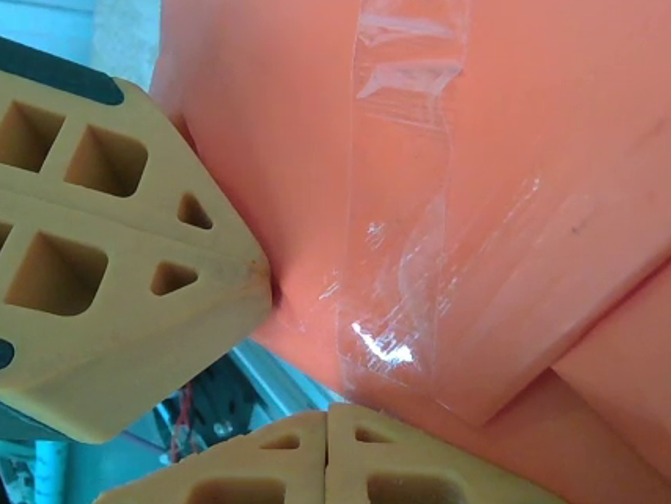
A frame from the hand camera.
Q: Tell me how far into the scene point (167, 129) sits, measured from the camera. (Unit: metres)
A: 0.096 metres
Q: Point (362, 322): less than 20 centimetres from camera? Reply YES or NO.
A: YES
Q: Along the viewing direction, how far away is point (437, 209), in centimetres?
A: 7.2 centimetres
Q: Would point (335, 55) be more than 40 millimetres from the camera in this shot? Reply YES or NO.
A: YES
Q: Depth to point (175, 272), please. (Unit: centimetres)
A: 8.9 centimetres
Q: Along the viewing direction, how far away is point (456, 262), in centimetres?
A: 7.0 centimetres
